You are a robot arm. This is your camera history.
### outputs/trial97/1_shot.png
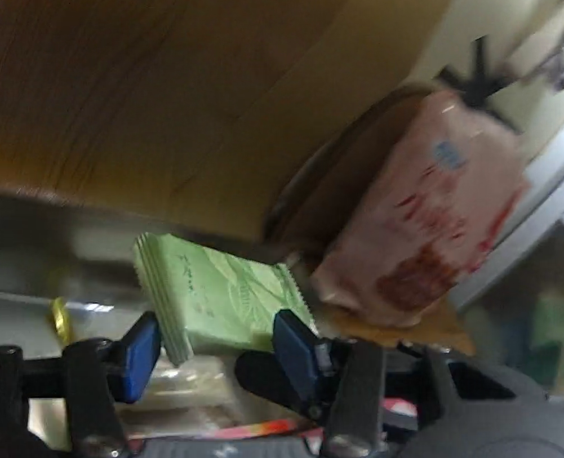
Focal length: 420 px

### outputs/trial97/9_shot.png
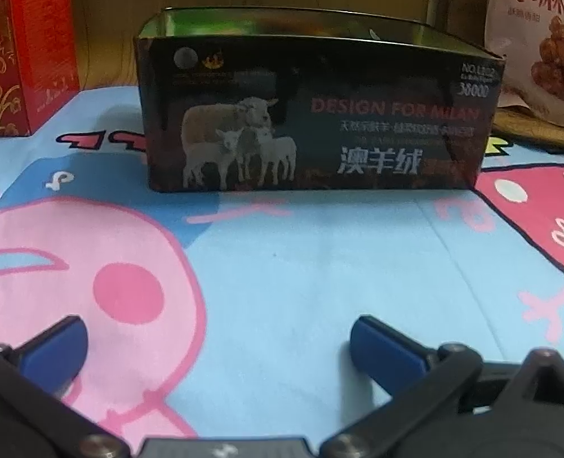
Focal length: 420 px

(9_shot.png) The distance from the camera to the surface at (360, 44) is 0.181 m.
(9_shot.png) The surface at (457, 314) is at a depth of 0.165 m.
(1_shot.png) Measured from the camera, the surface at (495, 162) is 0.379 m away.
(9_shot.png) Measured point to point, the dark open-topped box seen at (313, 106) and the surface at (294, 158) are 0.029 m apart.
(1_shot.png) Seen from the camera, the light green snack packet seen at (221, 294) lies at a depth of 0.156 m.
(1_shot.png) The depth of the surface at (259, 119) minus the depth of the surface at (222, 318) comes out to 0.167 m.
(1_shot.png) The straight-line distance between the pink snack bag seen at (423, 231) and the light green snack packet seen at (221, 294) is 0.270 m.
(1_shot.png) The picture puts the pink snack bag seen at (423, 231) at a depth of 0.376 m.
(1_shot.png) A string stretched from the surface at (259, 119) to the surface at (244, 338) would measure 0.206 m.
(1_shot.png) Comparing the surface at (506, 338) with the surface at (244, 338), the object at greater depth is the surface at (506, 338).
